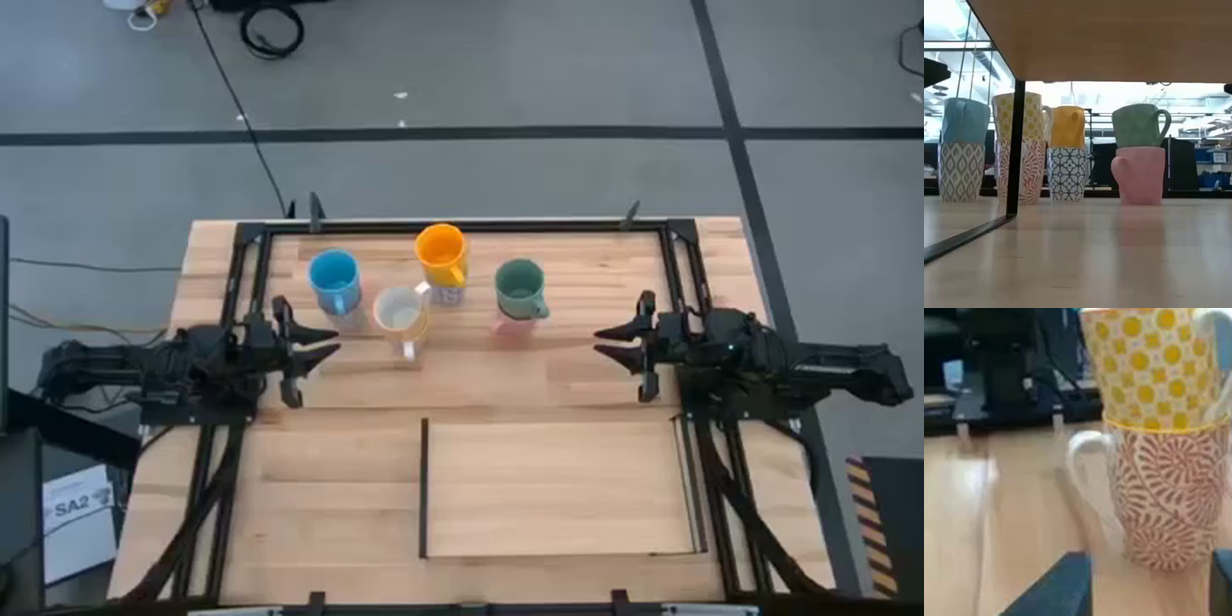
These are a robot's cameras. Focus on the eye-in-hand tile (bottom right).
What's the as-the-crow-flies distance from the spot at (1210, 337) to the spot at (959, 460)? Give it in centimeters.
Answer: About 35 centimeters
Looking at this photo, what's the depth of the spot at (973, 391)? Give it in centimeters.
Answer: About 81 centimeters
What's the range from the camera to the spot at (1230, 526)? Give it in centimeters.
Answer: About 51 centimeters
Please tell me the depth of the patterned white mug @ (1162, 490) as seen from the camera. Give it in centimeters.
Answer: About 43 centimeters
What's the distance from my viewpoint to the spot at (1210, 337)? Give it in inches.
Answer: About 16 inches
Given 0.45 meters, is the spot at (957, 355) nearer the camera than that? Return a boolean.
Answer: False
